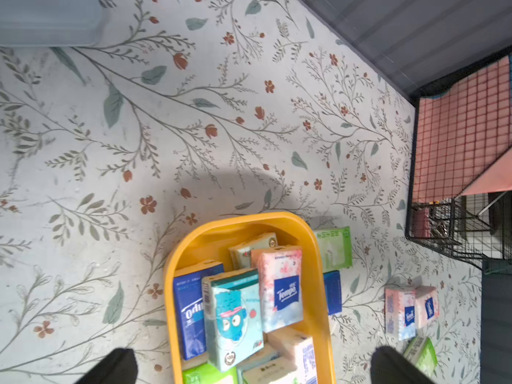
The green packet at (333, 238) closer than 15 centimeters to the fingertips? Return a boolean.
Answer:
false
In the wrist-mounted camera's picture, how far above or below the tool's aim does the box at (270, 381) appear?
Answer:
14.5 centimeters down
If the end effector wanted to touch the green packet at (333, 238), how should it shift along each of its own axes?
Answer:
11.0 centimeters to the right, then 8.3 centimeters down, then 21.8 centimeters forward
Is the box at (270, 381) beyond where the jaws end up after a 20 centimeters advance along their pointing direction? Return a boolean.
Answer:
false
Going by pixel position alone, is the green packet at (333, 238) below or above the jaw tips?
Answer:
above
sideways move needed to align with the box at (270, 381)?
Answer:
2.0 centimeters to the right
